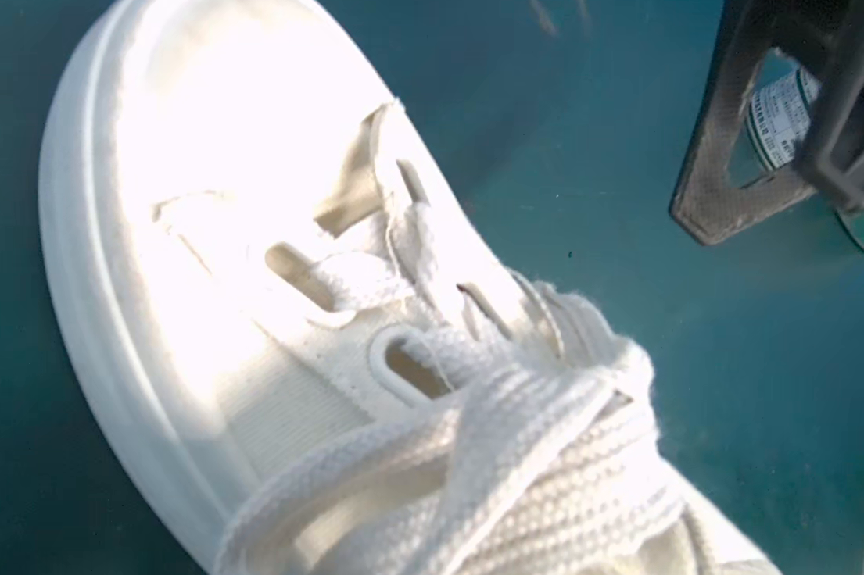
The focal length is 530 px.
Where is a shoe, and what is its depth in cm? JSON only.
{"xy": [460, 429], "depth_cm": 7.8}
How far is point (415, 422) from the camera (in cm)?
8.0
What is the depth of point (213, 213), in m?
0.103
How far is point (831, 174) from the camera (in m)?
0.106
